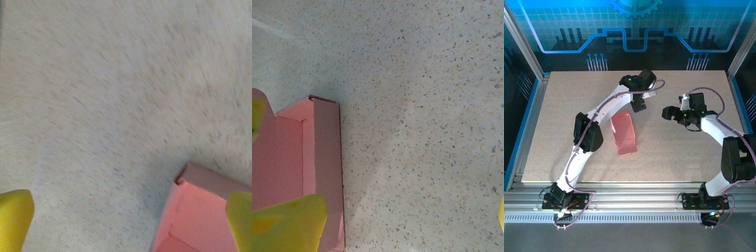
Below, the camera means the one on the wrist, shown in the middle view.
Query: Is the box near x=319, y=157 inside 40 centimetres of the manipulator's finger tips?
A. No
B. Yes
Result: B
